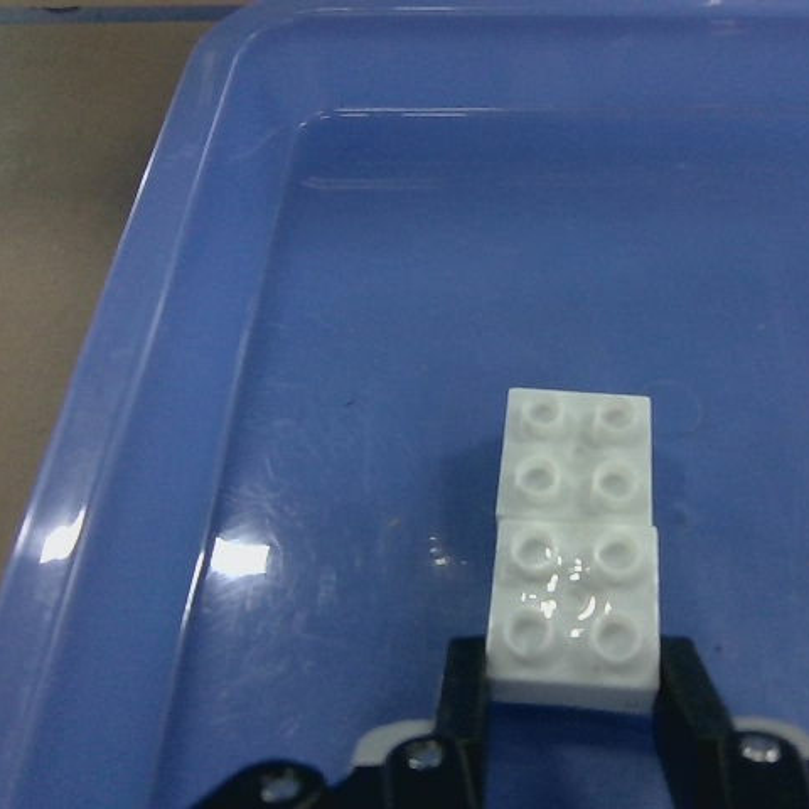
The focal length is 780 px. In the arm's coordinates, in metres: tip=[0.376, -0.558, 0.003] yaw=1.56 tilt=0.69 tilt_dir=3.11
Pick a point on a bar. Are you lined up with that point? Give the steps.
Bar: at (577, 538)
Where the gripper would land if it went straight down: (572, 691)
Error right in the image ≈ 0.001 m
Error up in the image ≈ 0.023 m
Image right, in the arm's axes = (cos(yaw), sin(yaw)) = (cos(1.56), sin(1.56)) = (0.011, 1.000)
Image up, in the arm's axes = (-sin(yaw), cos(yaw)) = (-1.000, 0.011)
Move = error right * image right + error up * image up = 0.001 * (0.011, 1.000) + 0.023 * (-1.000, 0.011) = (-0.023, 0.001) m
New position = tip + move = (0.376, -0.558) + (-0.023, 0.001) = (0.353, -0.557) m
Length of the move = sqrt((-0.023)^2 + 0.001^2) = 0.023 m
Lined up (within 0.02 m)? 0.023 >= 0.02, so no
